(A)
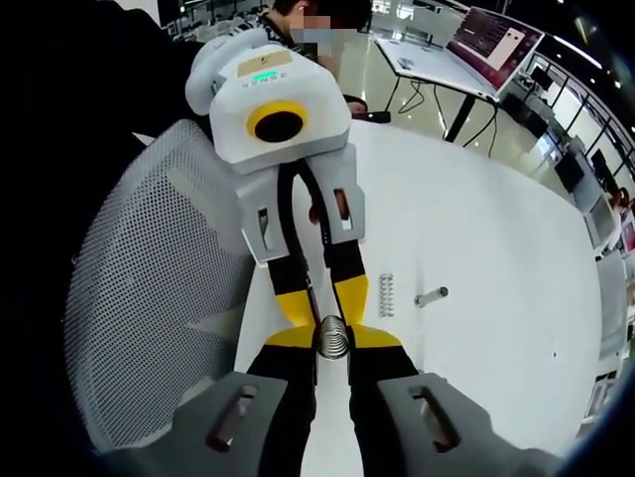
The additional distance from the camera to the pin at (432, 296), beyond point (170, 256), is 0.038 meters.
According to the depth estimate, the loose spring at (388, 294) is 0.238 meters from the camera.
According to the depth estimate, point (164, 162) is 0.141 meters from the camera.
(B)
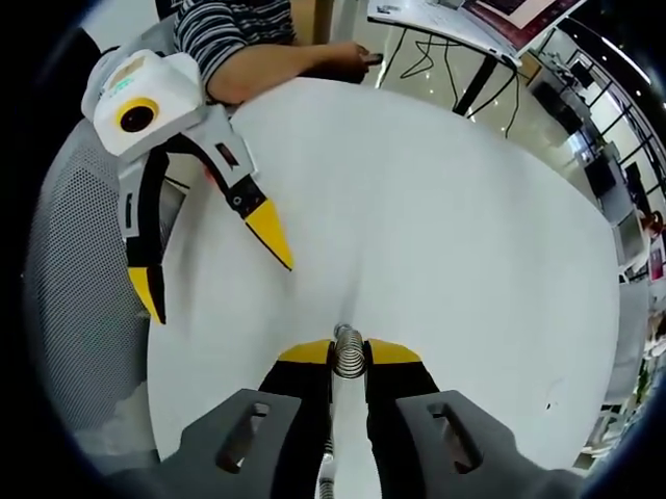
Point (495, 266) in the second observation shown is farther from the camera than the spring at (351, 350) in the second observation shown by 0.111 meters.
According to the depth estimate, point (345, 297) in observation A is 0.125 meters from the camera.
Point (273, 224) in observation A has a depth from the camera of 0.129 meters.
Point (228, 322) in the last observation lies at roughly 0.177 meters from the camera.
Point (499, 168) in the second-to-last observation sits 0.373 meters from the camera.
